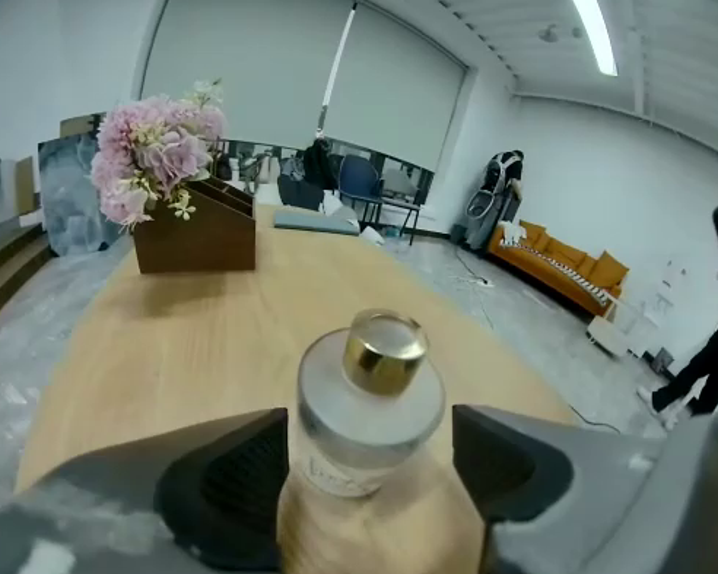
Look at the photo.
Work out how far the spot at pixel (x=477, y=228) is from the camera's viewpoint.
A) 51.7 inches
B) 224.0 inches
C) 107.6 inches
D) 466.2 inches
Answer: C
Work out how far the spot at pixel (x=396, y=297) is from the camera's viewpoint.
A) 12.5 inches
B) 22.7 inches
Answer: A
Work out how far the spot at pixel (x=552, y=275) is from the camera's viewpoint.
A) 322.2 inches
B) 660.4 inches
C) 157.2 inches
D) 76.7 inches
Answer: D
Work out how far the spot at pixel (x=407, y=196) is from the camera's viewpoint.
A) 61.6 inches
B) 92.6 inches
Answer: B
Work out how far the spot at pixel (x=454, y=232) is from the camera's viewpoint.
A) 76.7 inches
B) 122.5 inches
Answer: B
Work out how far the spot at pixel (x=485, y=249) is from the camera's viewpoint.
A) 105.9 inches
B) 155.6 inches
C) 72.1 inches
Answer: A
